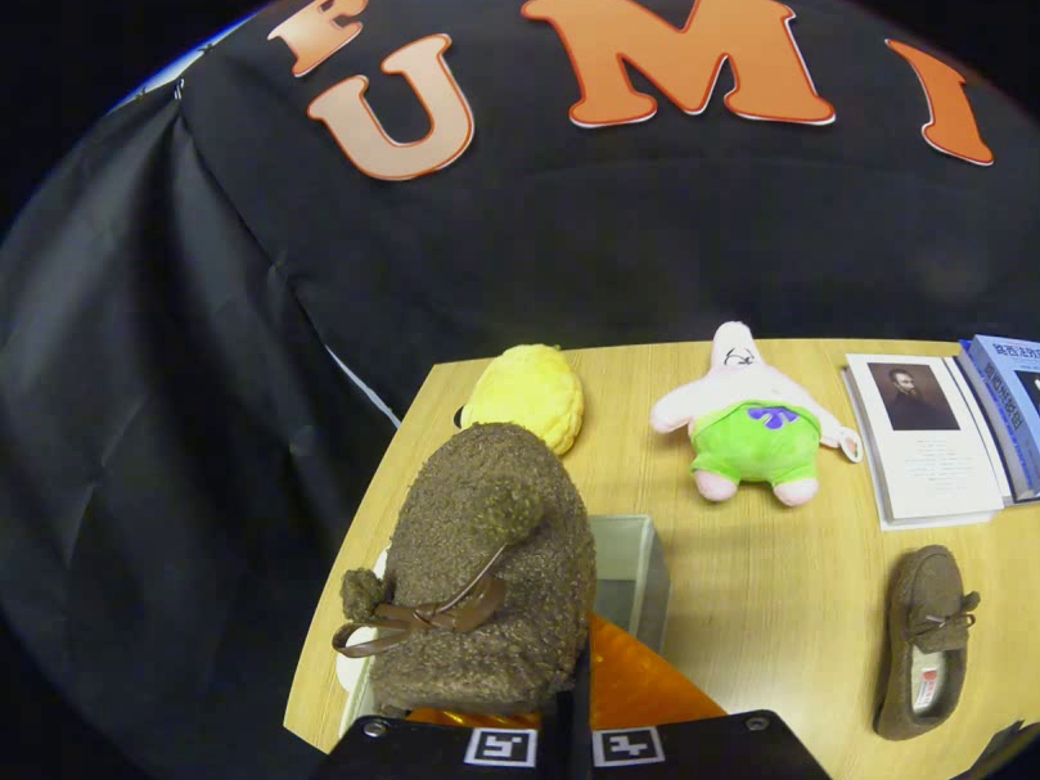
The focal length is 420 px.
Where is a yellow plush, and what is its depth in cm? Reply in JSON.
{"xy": [530, 391], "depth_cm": 48.7}
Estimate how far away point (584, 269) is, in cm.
62.9
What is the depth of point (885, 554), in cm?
33.4
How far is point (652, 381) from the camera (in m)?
0.591
